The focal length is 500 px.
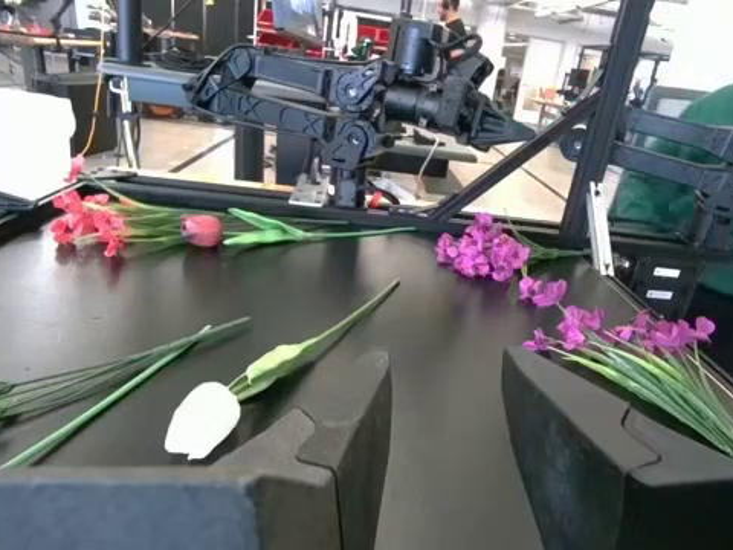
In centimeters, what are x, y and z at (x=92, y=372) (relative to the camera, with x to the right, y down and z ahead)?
(-18.7, 6.7, 35.1)

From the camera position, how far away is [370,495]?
0.079 meters

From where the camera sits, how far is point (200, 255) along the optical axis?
0.563 m

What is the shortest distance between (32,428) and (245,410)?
0.119 meters

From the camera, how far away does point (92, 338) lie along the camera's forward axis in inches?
15.44

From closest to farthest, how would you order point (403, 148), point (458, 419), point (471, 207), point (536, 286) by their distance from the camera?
point (458, 419)
point (536, 286)
point (471, 207)
point (403, 148)

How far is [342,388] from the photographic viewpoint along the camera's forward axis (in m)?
0.083

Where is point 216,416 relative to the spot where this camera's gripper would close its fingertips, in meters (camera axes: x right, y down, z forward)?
(-0.113, 0.069, 0.210)

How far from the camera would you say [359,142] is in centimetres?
67.9

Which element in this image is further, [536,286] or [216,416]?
[536,286]

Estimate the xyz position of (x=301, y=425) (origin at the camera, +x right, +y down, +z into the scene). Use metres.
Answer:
(-0.009, 0.021, 0.069)

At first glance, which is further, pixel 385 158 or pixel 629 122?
pixel 385 158

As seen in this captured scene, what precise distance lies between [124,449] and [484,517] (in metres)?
0.209

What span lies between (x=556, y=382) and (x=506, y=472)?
0.247 meters

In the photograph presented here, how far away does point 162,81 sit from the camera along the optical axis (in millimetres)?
1003

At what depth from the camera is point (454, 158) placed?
1089mm

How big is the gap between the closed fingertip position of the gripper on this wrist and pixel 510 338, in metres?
0.373

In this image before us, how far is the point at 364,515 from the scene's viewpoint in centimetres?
7.6

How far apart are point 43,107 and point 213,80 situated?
2491 mm

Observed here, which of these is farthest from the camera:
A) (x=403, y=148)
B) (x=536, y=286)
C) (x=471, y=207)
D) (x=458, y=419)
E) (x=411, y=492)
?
(x=403, y=148)

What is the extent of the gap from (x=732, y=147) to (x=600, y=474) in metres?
0.795

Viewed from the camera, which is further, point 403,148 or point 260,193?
point 403,148

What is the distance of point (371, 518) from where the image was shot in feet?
0.270

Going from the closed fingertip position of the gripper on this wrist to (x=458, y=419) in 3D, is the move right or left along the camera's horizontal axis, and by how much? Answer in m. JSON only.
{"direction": "right", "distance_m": 0.047}

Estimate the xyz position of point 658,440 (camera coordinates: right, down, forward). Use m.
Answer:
(0.038, 0.022, 0.061)

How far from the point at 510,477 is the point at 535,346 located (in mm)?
176

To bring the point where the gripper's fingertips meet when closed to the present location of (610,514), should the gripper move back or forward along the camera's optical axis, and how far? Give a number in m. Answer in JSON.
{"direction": "back", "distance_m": 0.049}
